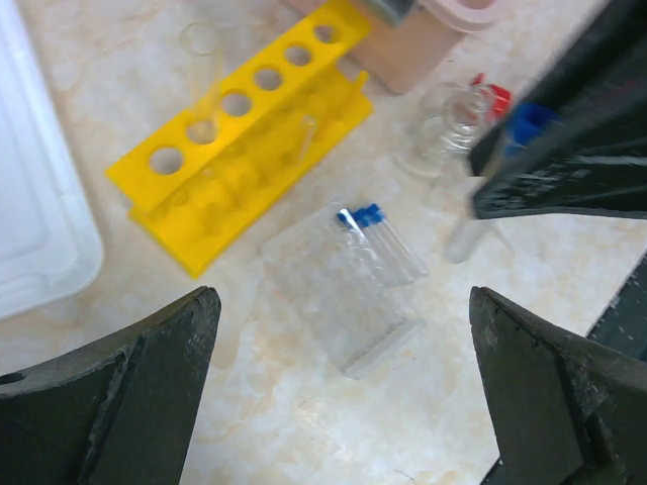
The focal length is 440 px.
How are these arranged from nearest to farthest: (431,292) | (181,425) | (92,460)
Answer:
(92,460)
(181,425)
(431,292)

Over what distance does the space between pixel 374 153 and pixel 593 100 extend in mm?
314

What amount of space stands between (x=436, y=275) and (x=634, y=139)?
0.299m

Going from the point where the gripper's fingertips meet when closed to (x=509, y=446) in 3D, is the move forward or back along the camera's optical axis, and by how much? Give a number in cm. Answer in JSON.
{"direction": "back", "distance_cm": 3.7}

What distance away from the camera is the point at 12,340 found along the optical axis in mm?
330

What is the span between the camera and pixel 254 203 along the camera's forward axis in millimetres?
375

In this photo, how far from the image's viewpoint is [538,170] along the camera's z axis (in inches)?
5.37

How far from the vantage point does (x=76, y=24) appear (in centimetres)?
39.3

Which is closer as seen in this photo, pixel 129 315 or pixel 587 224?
pixel 129 315

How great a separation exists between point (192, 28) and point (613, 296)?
1.656ft

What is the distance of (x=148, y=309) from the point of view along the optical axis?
0.354m

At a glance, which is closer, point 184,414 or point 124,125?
point 184,414

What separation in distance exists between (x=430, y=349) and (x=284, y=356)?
0.436 ft

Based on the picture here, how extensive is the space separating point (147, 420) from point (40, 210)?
12.46 inches

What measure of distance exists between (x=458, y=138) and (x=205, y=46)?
0.825ft

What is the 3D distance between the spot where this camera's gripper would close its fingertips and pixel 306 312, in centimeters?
23.5

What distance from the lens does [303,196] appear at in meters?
0.402

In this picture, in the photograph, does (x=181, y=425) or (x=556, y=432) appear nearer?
(x=556, y=432)

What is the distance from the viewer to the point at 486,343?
0.425ft

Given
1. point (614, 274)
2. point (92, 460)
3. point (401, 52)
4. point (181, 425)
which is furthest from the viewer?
point (614, 274)

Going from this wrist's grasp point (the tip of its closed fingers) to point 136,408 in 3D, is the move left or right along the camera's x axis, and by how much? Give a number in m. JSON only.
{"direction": "left", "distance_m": 0.046}

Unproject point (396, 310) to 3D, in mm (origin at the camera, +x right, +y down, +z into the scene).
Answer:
(67, 62, 395)

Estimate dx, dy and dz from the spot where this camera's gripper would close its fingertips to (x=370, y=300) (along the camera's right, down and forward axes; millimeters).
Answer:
(36, 33, 243)

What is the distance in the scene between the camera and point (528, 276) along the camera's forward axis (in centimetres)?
43.2

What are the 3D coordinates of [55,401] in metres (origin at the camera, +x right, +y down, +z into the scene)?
(-0.040, 0.024, 0.067)

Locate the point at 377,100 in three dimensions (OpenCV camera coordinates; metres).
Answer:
(0.055, -0.144, 0.440)

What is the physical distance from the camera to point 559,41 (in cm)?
51.3
